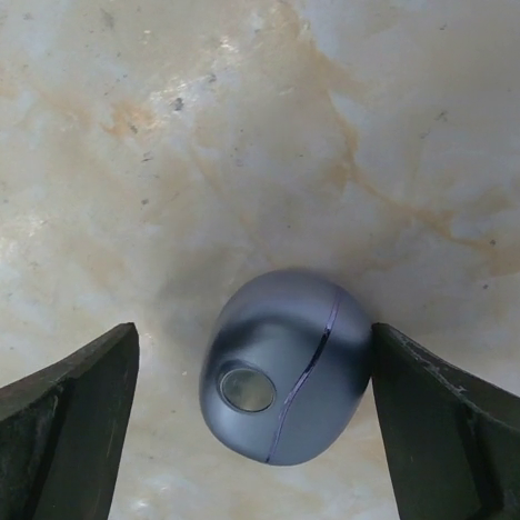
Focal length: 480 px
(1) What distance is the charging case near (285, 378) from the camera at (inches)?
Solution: About 5.0 inches from the camera.
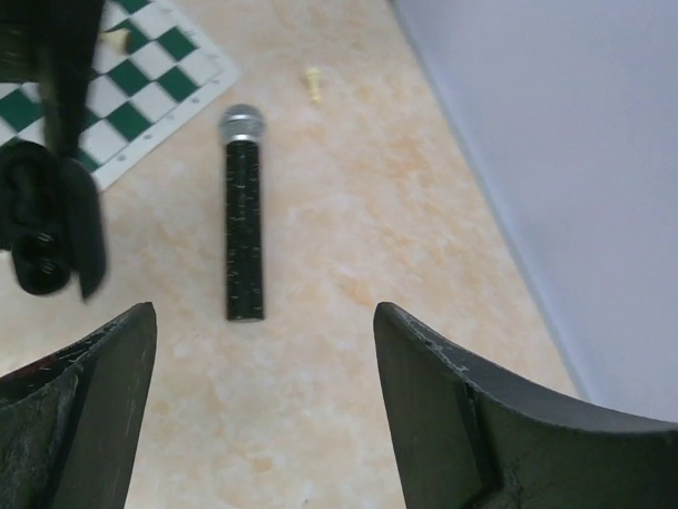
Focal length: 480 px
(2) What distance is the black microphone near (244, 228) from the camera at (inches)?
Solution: About 19.0 inches from the camera.
